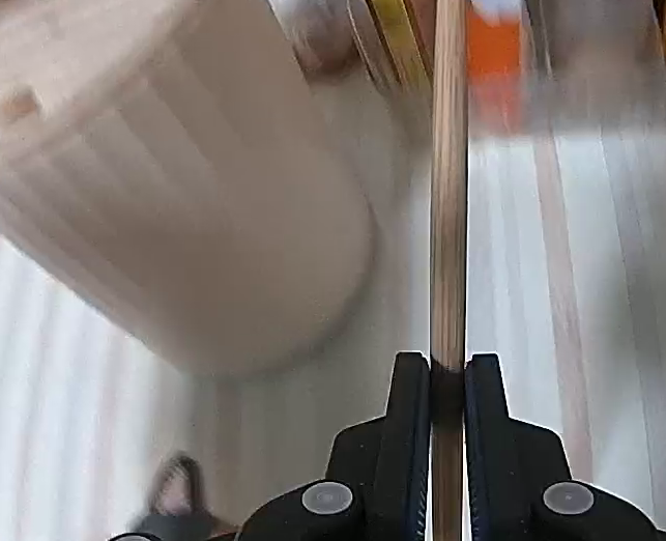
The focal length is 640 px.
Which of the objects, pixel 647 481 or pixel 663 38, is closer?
pixel 647 481

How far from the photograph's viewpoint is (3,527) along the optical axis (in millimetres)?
360

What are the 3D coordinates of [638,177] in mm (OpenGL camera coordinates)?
(173, 51, -332)

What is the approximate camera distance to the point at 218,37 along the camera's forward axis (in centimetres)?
19.7

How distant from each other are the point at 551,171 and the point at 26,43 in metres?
0.28

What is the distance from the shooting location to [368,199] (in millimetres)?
374

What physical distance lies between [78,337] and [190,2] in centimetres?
28.3

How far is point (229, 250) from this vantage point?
0.25 m

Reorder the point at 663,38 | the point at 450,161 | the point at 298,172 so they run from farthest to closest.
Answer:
the point at 663,38 → the point at 298,172 → the point at 450,161

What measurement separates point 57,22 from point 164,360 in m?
0.22

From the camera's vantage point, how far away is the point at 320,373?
1.123ft

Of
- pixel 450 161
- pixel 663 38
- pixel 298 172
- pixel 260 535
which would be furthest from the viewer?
pixel 663 38

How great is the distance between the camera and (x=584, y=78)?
31.4cm

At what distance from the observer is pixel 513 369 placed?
12.30 inches

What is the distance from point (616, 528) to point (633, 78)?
312 millimetres

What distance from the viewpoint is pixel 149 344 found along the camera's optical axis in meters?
0.32

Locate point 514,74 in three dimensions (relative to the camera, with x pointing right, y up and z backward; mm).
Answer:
(91, 100, -305)

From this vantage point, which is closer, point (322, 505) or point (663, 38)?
point (322, 505)

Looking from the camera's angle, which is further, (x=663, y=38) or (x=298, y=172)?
(x=663, y=38)

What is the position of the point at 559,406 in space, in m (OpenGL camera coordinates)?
(0.109, -0.069, -0.297)

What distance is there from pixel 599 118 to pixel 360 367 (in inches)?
7.74

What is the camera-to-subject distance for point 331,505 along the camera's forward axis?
7.7 centimetres
